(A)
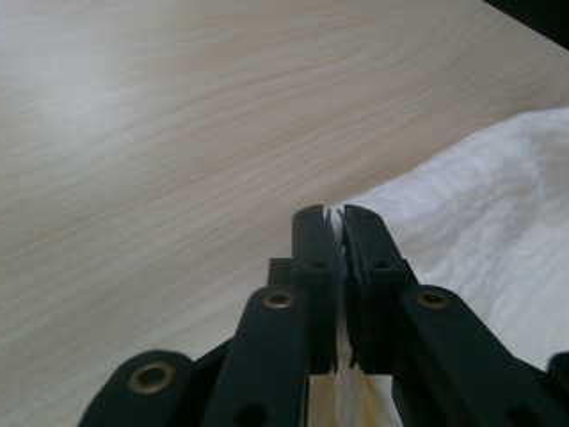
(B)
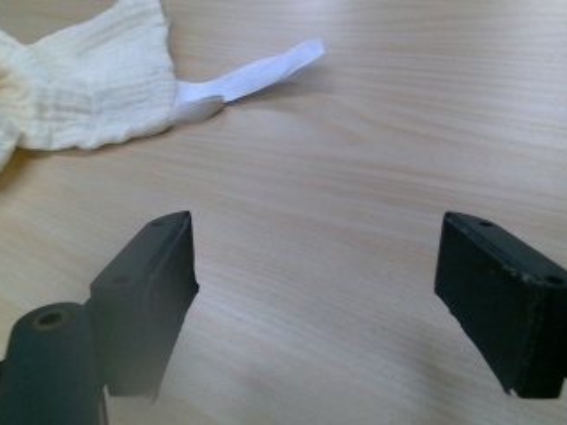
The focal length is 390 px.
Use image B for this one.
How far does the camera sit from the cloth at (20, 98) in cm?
23 cm
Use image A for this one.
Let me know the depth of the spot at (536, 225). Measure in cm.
21 cm
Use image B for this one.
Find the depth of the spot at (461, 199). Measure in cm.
15 cm
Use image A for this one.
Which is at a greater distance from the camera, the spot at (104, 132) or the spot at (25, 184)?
The spot at (104, 132)
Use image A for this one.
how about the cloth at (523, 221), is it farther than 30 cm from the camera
No
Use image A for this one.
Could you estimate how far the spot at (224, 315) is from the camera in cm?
15 cm
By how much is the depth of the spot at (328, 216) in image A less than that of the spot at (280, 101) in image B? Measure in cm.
11 cm
